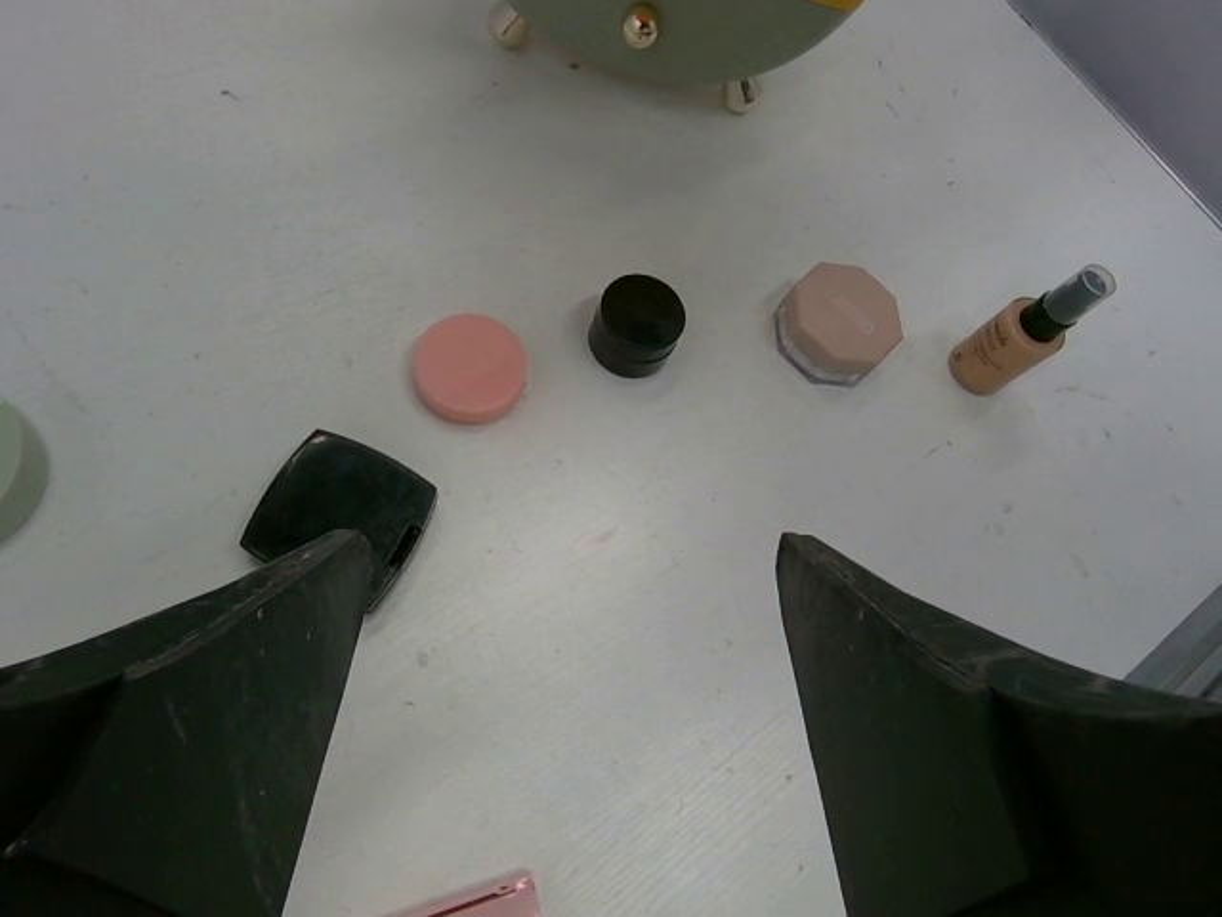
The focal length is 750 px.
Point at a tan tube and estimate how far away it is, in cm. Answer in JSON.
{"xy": [1022, 339], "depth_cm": 40.4}
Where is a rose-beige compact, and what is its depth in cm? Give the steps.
Location: (839, 321)
Opposite edges: (796, 282), (877, 363)
Size in pixels = √((877 - 796)² + (363 - 282)²) = 115 px
True size ≈ 6.3 cm
Distance from the camera = focal length × true size / size in pixels = 750 × 6.3 / 115 = 41.1 cm
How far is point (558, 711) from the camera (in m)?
0.334
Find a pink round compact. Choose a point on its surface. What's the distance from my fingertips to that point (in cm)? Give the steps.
Where the fingertips would meet: at (569, 550), depth ≈ 14.9 cm
Pink round compact: at (468, 369), depth ≈ 36.7 cm
Forward = object depth - fingertip depth = 36.7 - 14.9 = 21.8 cm
Right of the fingertips ≈ -5.7 cm
Down from the fingertips ≈ -6.4 cm
Distance = √(forward² + right² + down²) = √(21.8² + (-5.7)² + (-6.4)²) = 23.4 cm
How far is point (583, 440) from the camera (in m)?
0.384
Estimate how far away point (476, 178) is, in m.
0.429
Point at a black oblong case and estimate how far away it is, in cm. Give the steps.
Location: (340, 497)
Opposite edges: (272, 482), (414, 553)
Size in pixels = √((414 - 272)² + (553 - 482)²) = 159 px
True size ≈ 6.8 cm
Distance from the camera = focal length × true size / size in pixels = 750 × 6.8 / 159 = 32.1 cm
